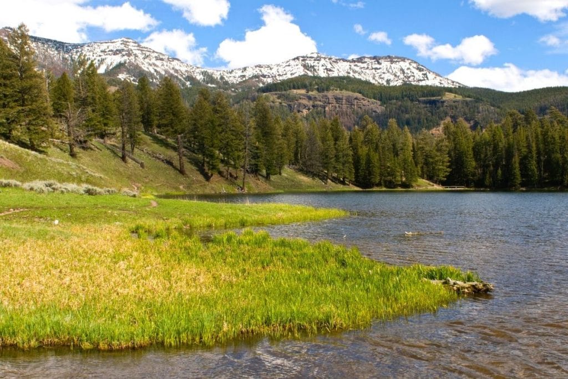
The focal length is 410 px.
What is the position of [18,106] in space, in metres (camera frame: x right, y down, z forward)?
(-35.15, -11.02, 54.12)

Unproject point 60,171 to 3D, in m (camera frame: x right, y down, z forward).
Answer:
(-26.60, -2.11, 48.69)

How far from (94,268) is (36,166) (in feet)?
127

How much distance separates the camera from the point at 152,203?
40.2 m

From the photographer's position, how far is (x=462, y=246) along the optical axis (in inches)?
1039

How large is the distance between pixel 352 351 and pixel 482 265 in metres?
13.5

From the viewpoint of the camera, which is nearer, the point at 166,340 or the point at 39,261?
the point at 166,340

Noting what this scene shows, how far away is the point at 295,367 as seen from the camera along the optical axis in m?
8.98

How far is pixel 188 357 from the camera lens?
9352 millimetres

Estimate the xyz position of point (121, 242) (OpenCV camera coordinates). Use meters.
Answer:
(-8.53, 2.80, 21.48)

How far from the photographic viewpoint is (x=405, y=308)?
13.3 metres

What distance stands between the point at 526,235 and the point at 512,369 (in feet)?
83.4

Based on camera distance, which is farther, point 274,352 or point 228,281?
point 228,281

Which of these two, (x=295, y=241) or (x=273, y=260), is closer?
(x=273, y=260)

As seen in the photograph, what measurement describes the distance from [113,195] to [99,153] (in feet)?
126

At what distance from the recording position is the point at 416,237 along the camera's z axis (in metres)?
30.0

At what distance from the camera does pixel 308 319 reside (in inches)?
450

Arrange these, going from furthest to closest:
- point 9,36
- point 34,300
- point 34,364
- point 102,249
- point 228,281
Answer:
1. point 9,36
2. point 102,249
3. point 228,281
4. point 34,300
5. point 34,364

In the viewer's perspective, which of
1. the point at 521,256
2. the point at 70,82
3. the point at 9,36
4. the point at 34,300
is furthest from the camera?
the point at 70,82

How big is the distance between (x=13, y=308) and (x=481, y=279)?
16614 millimetres

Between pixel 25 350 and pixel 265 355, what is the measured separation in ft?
18.2

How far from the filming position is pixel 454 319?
12.4m

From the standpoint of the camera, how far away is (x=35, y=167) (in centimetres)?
4656
